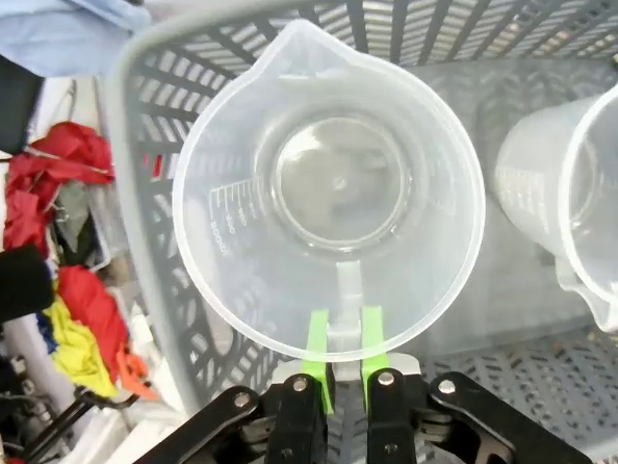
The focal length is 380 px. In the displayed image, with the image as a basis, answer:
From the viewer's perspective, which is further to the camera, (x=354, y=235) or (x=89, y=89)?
(x=89, y=89)

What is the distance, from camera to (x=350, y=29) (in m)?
0.15

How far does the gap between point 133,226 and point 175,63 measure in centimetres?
7.3

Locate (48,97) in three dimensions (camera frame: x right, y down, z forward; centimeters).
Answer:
(-109.7, -56.4, 125.0)

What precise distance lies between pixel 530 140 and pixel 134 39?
18.5 centimetres

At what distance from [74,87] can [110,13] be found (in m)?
0.52

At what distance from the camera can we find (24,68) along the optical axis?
0.80m

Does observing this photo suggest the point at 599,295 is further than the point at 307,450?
Yes

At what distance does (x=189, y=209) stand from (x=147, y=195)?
0.05 m

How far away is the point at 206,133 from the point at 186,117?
8.2 cm

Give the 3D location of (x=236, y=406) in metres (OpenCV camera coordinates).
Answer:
(-0.020, 0.048, 0.096)

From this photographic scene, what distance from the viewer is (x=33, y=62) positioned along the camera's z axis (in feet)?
2.50

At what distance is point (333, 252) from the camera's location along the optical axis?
0.21 m

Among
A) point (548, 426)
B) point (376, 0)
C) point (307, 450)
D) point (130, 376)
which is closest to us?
point (307, 450)

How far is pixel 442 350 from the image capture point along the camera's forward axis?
10.06 inches

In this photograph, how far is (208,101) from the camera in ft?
0.64

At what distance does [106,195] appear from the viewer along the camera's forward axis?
3.966 ft

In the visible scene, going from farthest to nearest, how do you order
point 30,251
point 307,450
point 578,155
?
point 30,251, point 578,155, point 307,450

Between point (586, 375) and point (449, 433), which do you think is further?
point (586, 375)

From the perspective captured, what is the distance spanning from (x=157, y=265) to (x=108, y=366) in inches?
49.56

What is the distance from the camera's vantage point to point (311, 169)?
0.21 m

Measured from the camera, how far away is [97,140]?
45.93 inches

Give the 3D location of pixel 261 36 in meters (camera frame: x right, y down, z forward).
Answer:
(-0.020, -0.083, 0.145)
